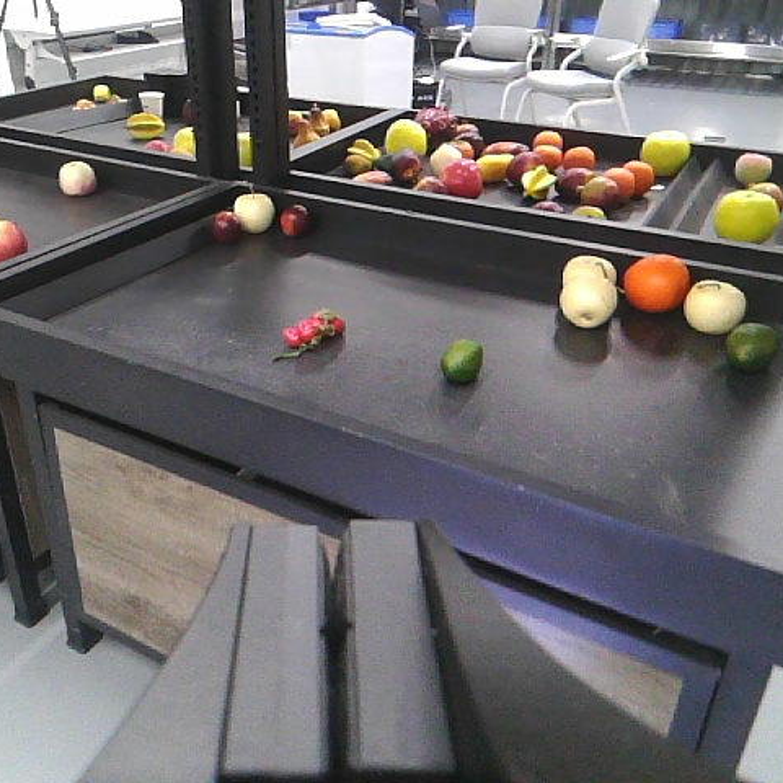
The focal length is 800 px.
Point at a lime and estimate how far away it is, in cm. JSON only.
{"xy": [462, 359], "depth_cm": 104.2}
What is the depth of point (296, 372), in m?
1.089
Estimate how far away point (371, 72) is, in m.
3.472
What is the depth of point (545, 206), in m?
1.612
